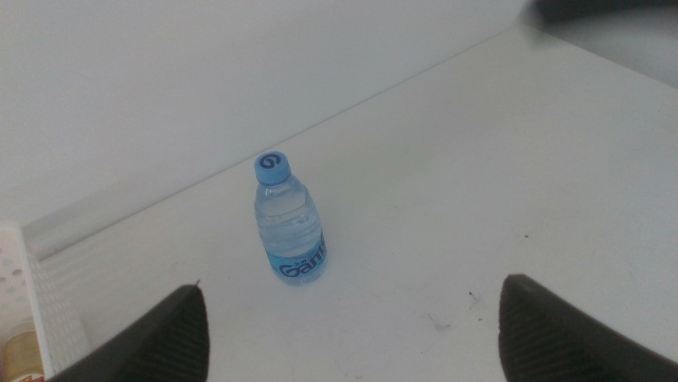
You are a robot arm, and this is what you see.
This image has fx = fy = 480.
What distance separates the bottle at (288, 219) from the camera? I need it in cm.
45.7
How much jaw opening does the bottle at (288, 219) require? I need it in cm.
5.8
